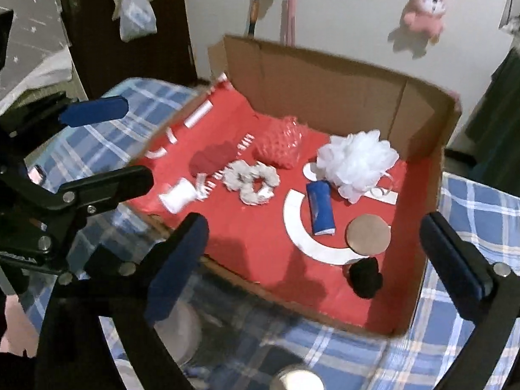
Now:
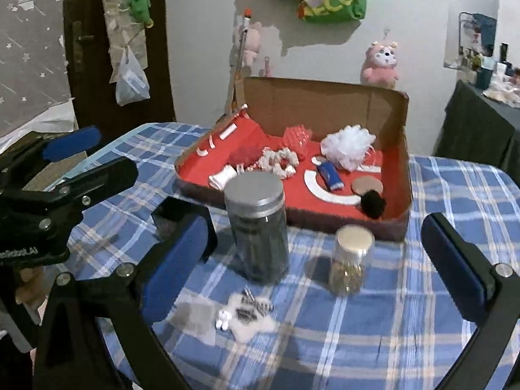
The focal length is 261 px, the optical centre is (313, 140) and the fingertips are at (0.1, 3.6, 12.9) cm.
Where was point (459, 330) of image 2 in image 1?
out of view
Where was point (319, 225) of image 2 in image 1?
[280, 305]
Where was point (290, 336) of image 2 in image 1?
out of view
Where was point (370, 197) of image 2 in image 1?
[362, 273]
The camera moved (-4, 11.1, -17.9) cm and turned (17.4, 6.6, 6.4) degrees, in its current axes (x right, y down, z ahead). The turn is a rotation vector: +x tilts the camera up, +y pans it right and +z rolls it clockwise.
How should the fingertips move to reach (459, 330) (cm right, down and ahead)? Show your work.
Same point in image 1: out of view, so can't triangulate
Depth ≈ 19.2 cm
Right of the camera ≈ 16.0 cm
Down from the camera ≈ 20.7 cm
Offset = (right, down, depth) − fingertips = (16.0, 20.7, 19.2) − (0.1, 3.6, 12.9) = (15.9, 17.1, 6.3) cm
Between the fingers? no
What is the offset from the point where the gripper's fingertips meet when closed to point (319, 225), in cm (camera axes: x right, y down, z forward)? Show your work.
Same point in image 1: (280, 305)
Lens distortion: too large to triangulate
Depth ≈ 33.7 cm
Right of the camera ≈ 0.8 cm
Down from the camera ≈ 11.3 cm
Offset = (right, down, depth) − fingertips = (0.8, 11.3, 33.7) − (0.1, 3.6, 12.9) = (0.7, 7.7, 20.8) cm
Between the fingers? no
